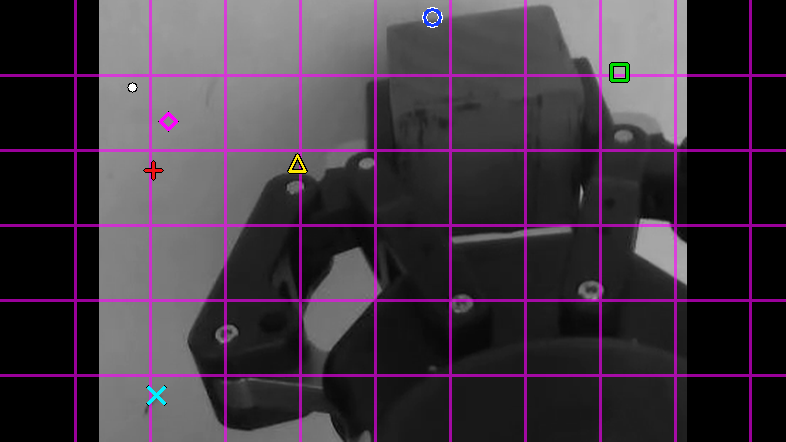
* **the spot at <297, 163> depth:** 0.339 m
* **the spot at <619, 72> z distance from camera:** 0.321 m
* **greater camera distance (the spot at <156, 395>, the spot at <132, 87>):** the spot at <156, 395>
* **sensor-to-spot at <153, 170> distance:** 0.339 m
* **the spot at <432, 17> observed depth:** 0.306 m
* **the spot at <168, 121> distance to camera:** 0.327 m
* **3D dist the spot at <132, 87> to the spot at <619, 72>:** 0.179 m
